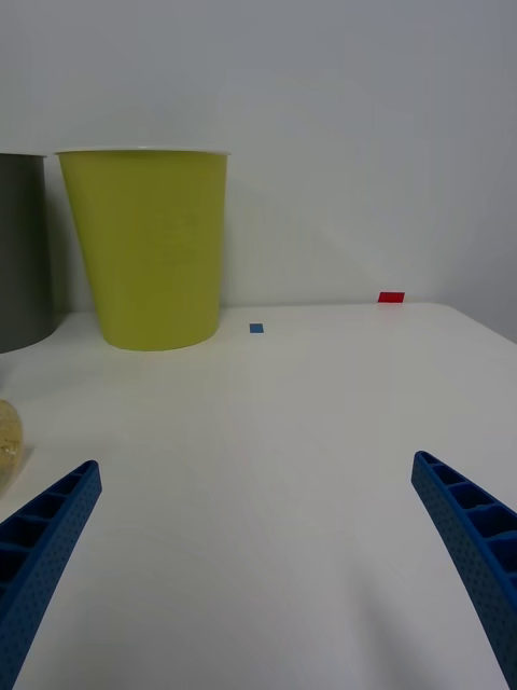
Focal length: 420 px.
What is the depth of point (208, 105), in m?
0.584
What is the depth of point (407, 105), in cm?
60.5
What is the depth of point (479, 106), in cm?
61.4
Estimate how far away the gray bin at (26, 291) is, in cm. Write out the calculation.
Actual span ≈ 22.9 cm
Opposite edges: (27, 155), (27, 345)
Span in pixels = 345 − 155 = 190 px
Depth = focal length × actual span / span in pixels = 420 × 22.9 / 190 = 50.6 cm
